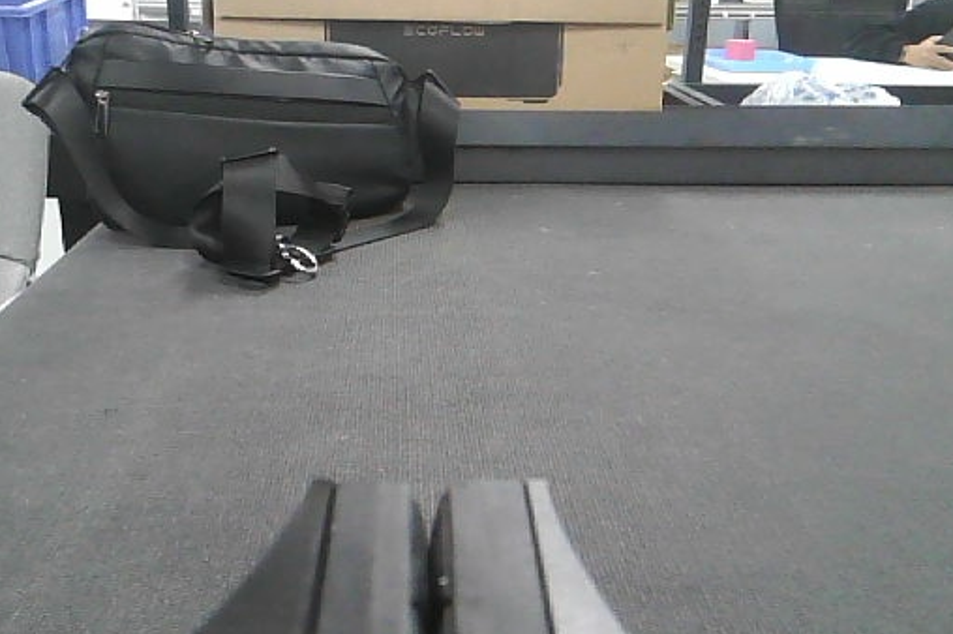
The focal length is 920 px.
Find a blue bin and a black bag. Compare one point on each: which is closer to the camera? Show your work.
Blue bin: at (17, 29), depth ≈ 146.9 cm
Black bag: at (211, 145), depth ≈ 77.9 cm
Comparison: 77.9 < 146.9
Answer: black bag
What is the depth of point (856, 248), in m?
0.755
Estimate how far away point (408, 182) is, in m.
0.834
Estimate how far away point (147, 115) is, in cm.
77.5
